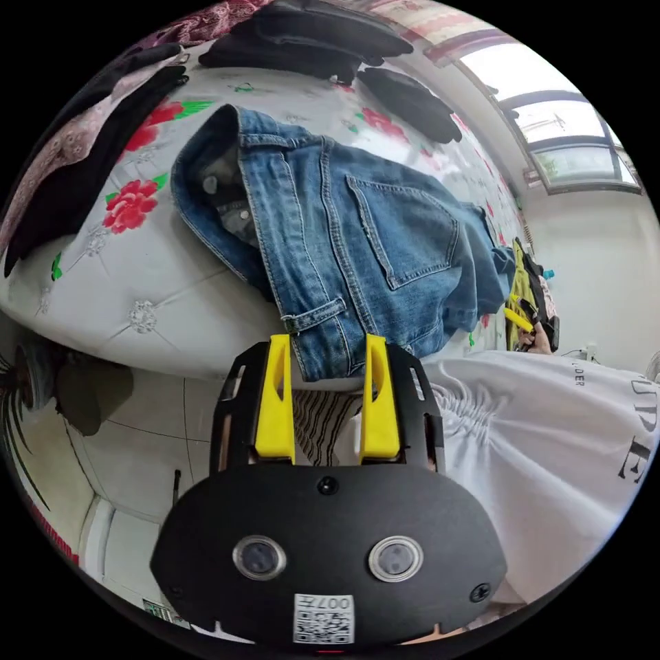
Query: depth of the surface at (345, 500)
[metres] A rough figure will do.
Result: About 0.04m.
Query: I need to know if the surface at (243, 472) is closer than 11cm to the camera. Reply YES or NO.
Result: YES.
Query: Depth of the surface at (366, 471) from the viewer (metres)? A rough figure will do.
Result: I'd estimate 0.05m.
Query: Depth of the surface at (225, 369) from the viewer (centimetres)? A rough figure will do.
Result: It's about 19cm away.
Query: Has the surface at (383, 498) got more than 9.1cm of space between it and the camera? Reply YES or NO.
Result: NO.
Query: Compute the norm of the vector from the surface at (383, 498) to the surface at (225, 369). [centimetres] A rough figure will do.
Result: It's about 19cm.
